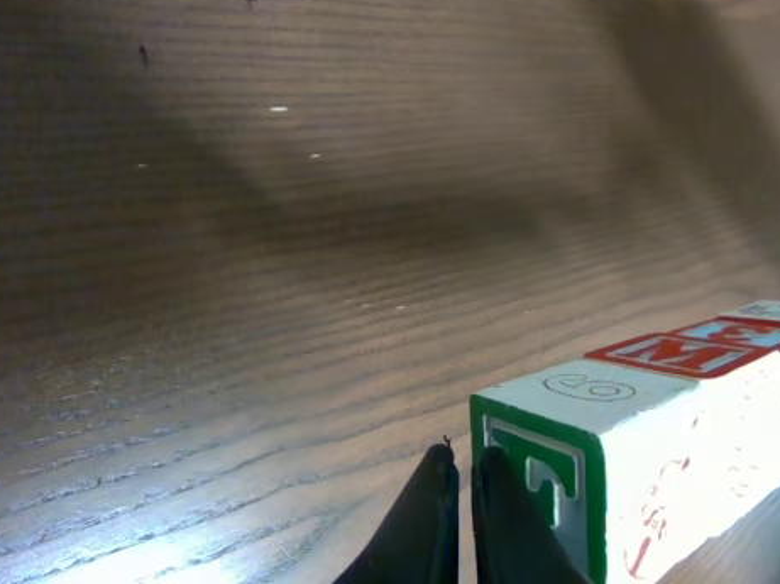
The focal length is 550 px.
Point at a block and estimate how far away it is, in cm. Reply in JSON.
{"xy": [660, 430], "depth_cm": 8.7}
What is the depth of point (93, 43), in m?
0.145
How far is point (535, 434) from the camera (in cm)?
8.7
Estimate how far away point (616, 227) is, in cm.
27.2
